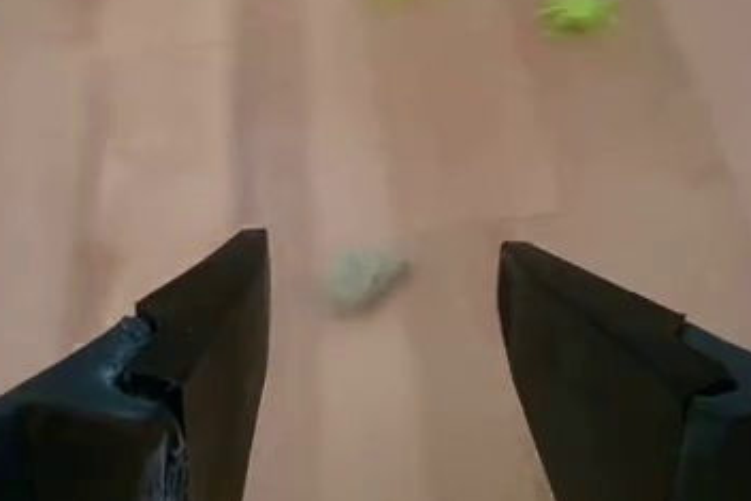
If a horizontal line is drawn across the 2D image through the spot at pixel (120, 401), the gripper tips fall above it.
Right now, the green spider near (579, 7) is 146 millimeters from the gripper tips.
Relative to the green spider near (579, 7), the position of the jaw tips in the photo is lower.
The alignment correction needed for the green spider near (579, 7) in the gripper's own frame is 72 millimeters right and 24 millimeters up.
